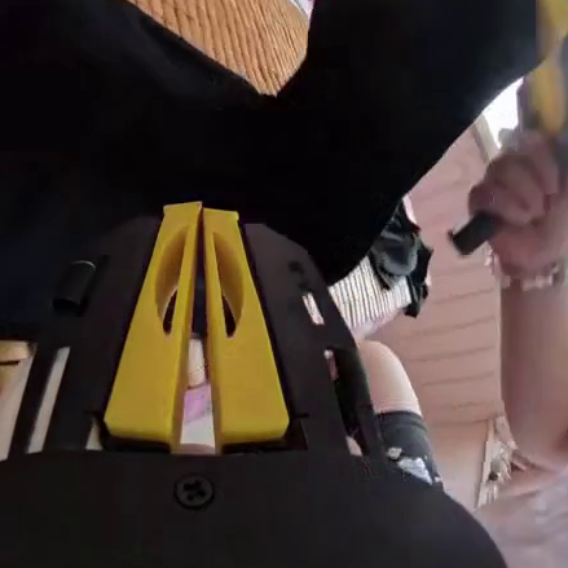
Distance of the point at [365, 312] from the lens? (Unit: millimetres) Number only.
633

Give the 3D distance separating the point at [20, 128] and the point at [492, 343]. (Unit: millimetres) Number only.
1994

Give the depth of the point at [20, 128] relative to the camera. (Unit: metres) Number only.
0.162

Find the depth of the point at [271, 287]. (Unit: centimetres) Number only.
9.3

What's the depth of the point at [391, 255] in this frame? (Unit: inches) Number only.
30.3

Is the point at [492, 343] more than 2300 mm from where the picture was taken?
No.

